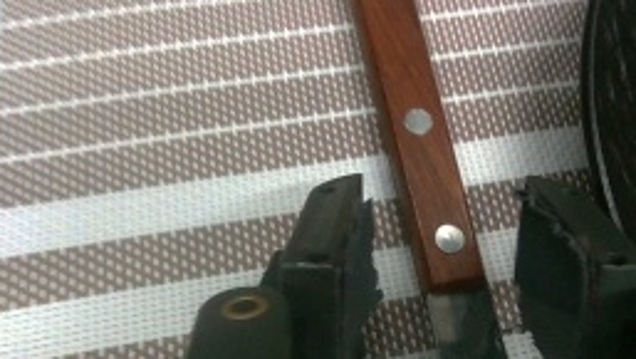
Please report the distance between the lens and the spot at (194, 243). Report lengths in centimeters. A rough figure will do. 12 centimeters.
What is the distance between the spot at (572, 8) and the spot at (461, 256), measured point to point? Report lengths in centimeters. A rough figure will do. 8 centimeters.
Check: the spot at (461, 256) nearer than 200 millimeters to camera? Yes.
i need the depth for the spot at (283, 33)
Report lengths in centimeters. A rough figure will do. 14 centimeters.
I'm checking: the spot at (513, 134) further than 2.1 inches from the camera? Yes.
